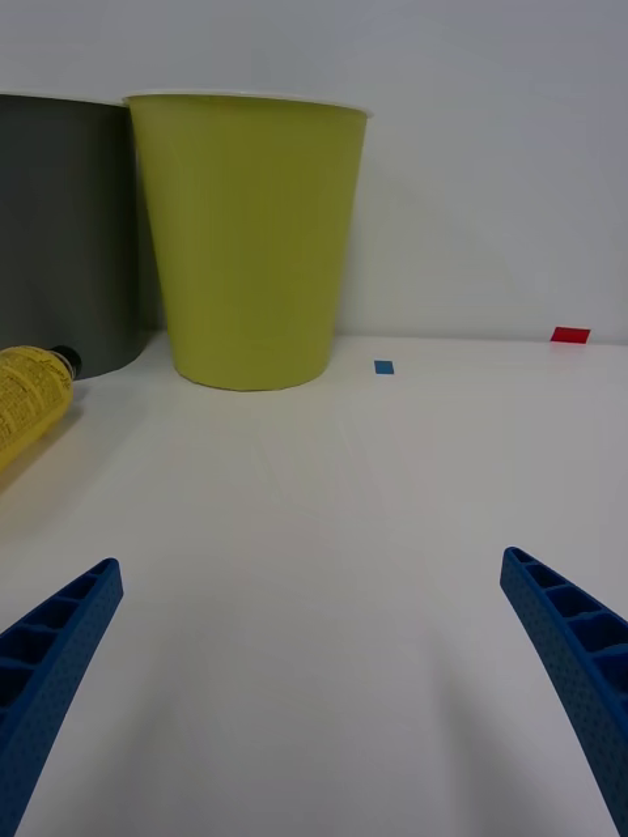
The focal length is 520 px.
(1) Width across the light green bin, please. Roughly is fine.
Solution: 6 inches.
